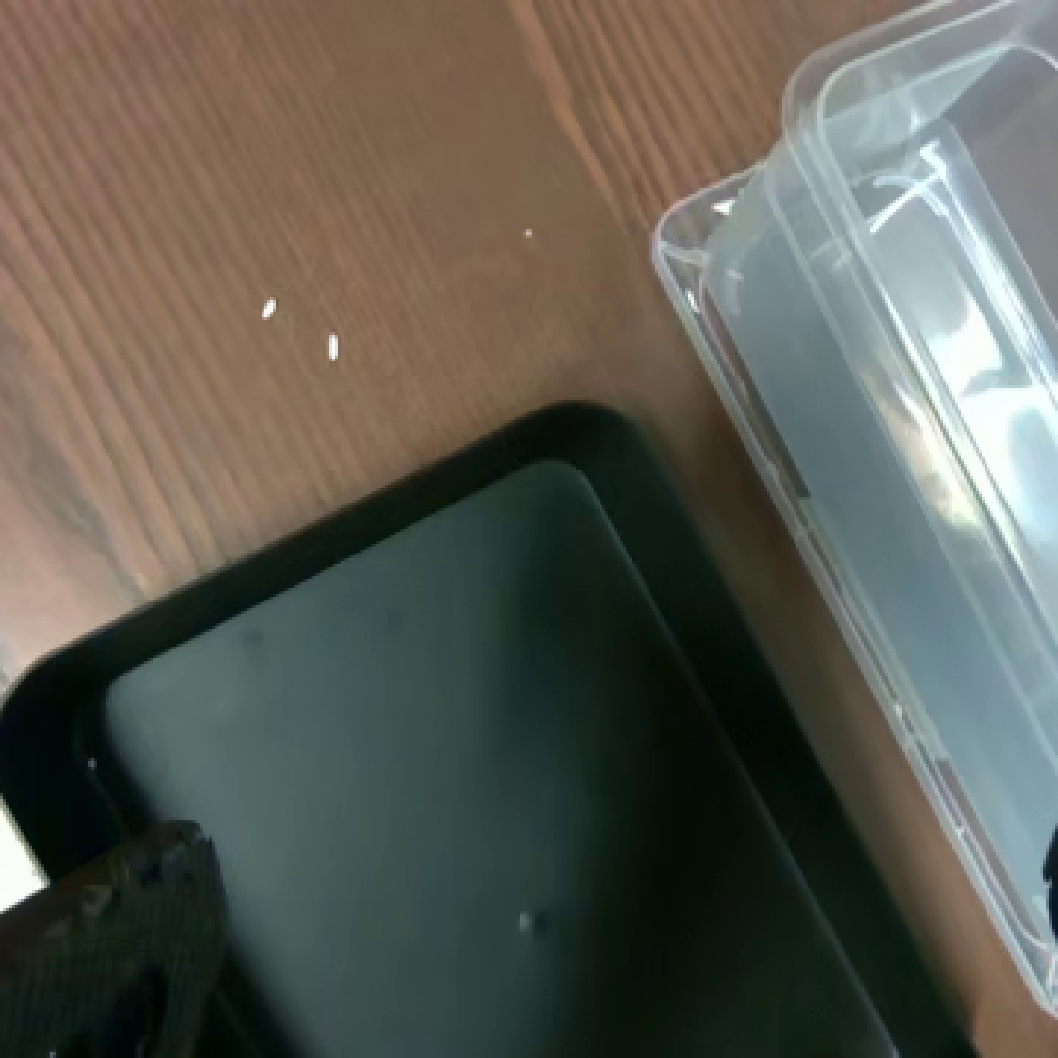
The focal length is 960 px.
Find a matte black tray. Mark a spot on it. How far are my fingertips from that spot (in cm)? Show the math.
Where the fingertips would meet: pixel (620, 869), depth ~ 9.5 cm
Matte black tray: pixel (451, 706), depth ~ 29.2 cm
Ahead = object depth - fingertip depth = 29.2 - 9.5 = 19.7 cm
Right of the fingertips ~ -5.4 cm
Down from the fingertips ~ 2.0 cm
Straight-line distance = sqrt(ahead**2 + right**2 + down**2) = sqrt(19.7**2 + (-5.4)**2 + 2.0**2) = 20.5 cm
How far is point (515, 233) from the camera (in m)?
0.320
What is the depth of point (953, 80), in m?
0.303
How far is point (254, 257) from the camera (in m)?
0.293
